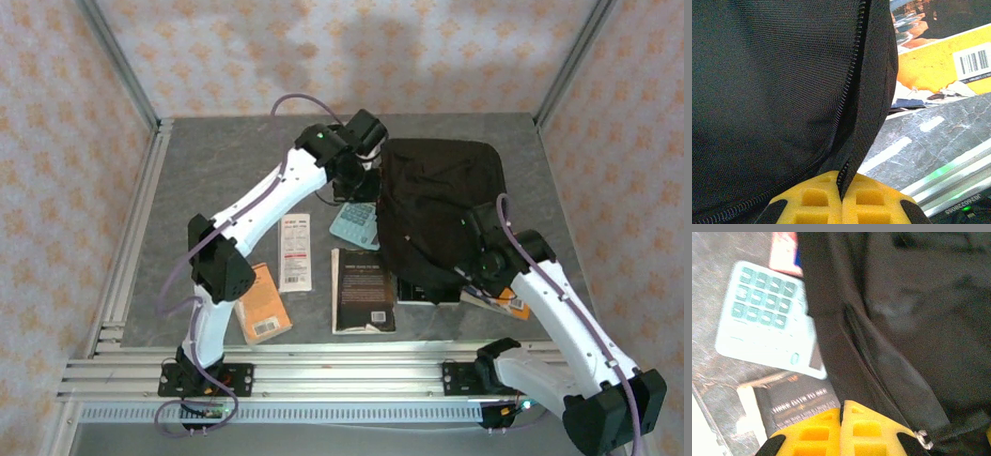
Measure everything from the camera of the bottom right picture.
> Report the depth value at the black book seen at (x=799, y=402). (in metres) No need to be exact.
I'd say 0.27 metres.
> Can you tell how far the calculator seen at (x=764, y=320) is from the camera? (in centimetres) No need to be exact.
The calculator seen at (x=764, y=320) sits about 25 centimetres away.
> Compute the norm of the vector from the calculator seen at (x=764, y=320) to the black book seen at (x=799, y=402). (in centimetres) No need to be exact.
It comes to 13 centimetres.
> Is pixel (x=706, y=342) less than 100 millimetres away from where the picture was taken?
No
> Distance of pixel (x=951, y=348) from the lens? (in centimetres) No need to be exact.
28 centimetres from the camera.
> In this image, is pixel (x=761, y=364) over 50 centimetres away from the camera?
No
